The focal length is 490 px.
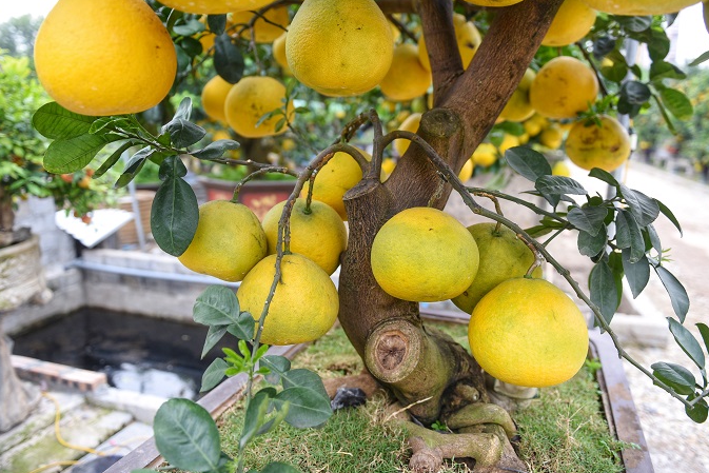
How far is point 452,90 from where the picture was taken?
3.30 ft

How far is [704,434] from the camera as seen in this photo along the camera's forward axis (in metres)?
2.06

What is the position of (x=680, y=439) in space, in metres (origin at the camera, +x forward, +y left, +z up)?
(2.03, -1.36, -0.85)

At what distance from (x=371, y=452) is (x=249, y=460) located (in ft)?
0.90

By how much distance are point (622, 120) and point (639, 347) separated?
4.43 ft

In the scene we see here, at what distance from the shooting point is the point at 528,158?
0.92m

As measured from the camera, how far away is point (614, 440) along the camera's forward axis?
1.21 m

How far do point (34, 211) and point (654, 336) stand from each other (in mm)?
4364

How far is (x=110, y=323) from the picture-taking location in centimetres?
394

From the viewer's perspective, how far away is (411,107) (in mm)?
2576

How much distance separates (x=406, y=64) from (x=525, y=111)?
365mm

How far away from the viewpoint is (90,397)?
2.61 m

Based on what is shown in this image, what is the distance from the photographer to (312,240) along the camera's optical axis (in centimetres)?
87

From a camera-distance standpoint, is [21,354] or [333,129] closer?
[21,354]

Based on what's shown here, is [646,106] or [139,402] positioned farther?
[139,402]

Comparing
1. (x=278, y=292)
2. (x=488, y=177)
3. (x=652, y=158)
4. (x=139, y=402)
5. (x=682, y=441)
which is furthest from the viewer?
(x=652, y=158)

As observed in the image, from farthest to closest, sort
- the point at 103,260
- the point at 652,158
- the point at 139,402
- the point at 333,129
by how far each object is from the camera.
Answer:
the point at 652,158
the point at 333,129
the point at 103,260
the point at 139,402

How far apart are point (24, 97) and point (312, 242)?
2610mm

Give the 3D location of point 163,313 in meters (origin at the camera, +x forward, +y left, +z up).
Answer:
(3.87, 1.49, -0.60)

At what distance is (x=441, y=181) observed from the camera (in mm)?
907

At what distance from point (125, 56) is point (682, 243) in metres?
6.24

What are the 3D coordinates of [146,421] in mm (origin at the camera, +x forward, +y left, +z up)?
(2508, 1044, -933)

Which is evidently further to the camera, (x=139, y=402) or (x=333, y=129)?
(x=333, y=129)
